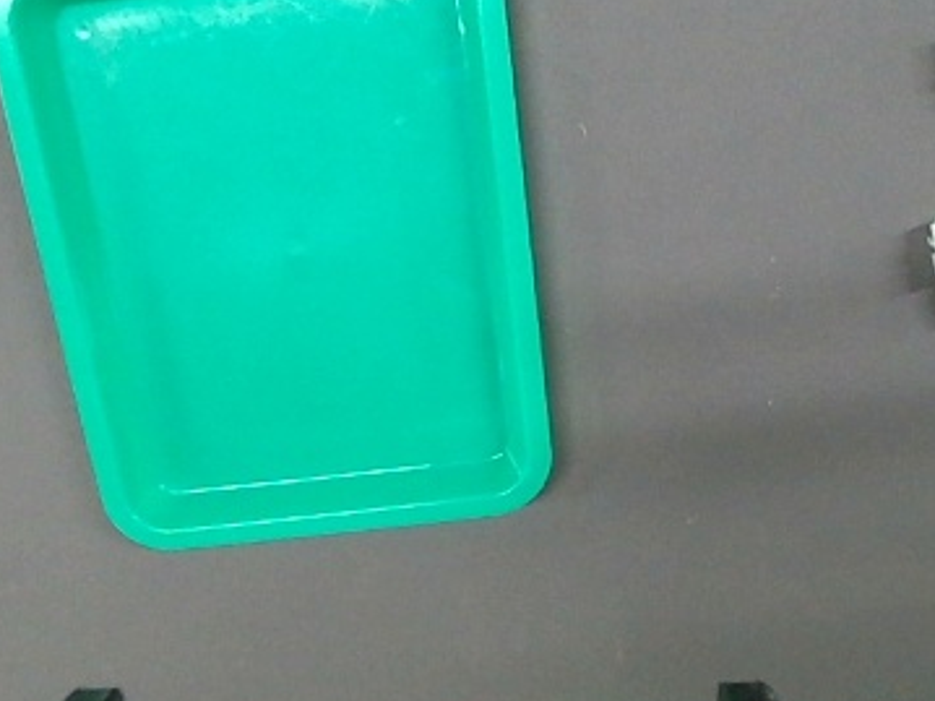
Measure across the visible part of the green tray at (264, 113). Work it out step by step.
True size ≈ 26.6 cm
Opposite edges: (42, 262), (523, 202)
Apparent size = sqrt((523 - 42)^2 + (262 - 202)^2) = 485 px
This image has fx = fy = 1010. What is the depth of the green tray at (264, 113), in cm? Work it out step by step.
Depth = focal length * true size / apparent size = 1010 * 26.6 / 485 = 55.4 cm
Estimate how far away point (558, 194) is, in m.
0.566
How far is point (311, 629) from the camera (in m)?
0.648
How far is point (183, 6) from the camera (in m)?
0.534
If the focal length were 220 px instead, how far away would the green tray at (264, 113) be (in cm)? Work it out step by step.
Depth = focal length * true size / apparent size = 220 * 26.6 / 485 = 12.1 cm
